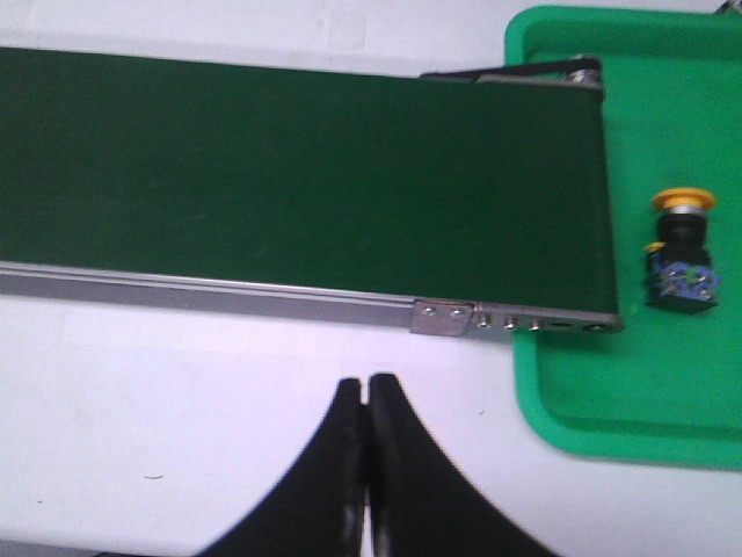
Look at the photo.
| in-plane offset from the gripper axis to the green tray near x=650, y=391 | right by 171 mm; down by 128 mm |
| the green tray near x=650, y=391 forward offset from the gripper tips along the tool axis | 210 mm |
